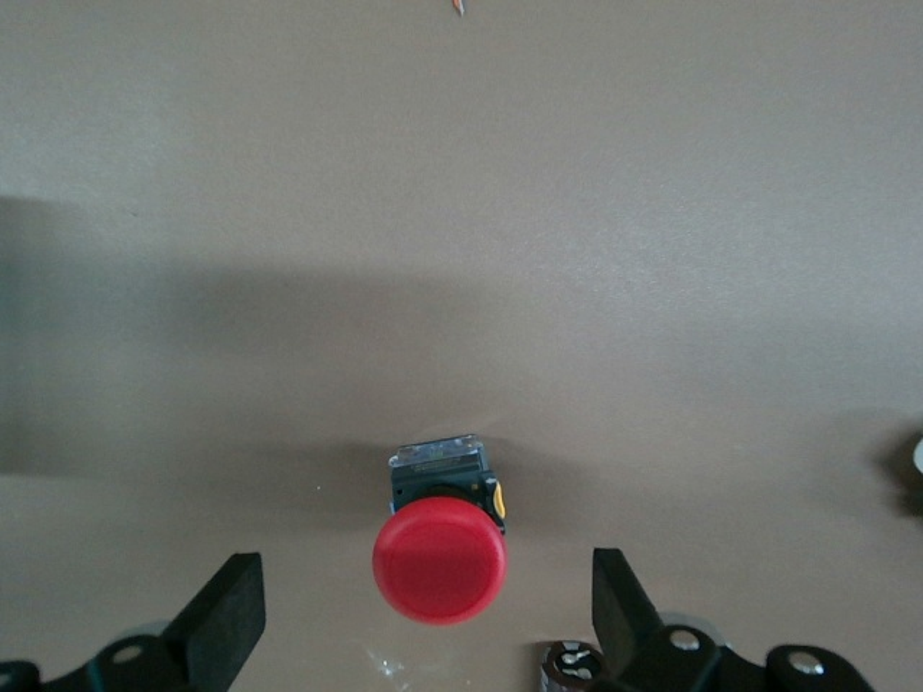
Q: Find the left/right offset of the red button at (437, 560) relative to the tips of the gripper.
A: Right by 0.1 inches
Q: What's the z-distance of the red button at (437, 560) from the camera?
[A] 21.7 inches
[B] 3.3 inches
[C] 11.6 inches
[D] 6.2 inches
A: D
